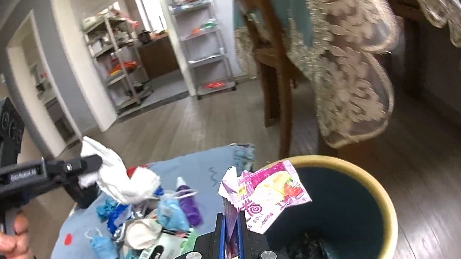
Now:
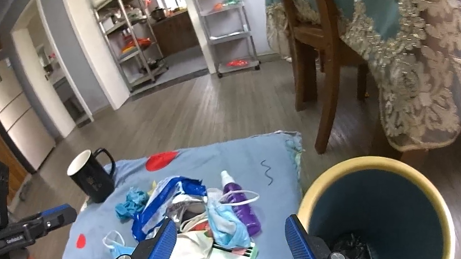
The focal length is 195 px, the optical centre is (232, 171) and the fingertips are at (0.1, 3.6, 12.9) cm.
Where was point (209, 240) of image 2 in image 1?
[159, 226]
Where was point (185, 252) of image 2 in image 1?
[140, 234]
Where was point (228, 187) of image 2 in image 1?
[180, 188]
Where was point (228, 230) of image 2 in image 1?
[167, 214]
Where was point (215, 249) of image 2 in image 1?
[163, 234]
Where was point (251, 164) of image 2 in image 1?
[203, 171]
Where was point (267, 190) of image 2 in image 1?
[211, 190]
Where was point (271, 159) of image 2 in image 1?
[219, 166]
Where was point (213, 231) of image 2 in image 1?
[158, 216]
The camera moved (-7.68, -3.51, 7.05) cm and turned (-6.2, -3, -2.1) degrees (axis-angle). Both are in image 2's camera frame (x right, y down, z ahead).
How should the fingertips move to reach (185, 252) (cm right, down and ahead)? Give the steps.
In image 1: (140, 234)
Lens distortion: large, but it mostly cancels out here
With the camera's turn undone = (140, 234) rotated by (6.2, 3, 2.1) degrees = (153, 207)
Shift in y = 207 - 252 = -45 px
Pixels from centre = 207 - 171 = 36 px
Depth = (focal length * move down - pixels from centre * move ahead) / shift = (195 * (-3.51) - 36 * 7.05) / (-45) = (-684.45 - 253.8) / (-45) = -938.25 / (-45) = 20.9 cm
Right of the camera ~ -5.5 cm
Down from the camera ~ 9.4 cm
From the fingertips = (right, down, depth) - fingertips = (-5.5, 9.4, 20.9) - (0.1, 3.6, 12.9) = (-5.6, 5.8, 8.0) cm
Would the fingertips close on that exact spot? no
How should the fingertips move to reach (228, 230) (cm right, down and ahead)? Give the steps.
In image 1: (167, 214)
Lens distortion: too large to triangulate
Depth by eye ~ 20.5 cm
Right of the camera ~ -0.4 cm
Down from the camera ~ 6.4 cm
From the fingertips = (right, down, depth) - fingertips = (-0.4, 6.4, 20.5) - (0.1, 3.6, 12.9) = (-0.5, 2.8, 7.6) cm
Would the fingertips close on that exact spot? no
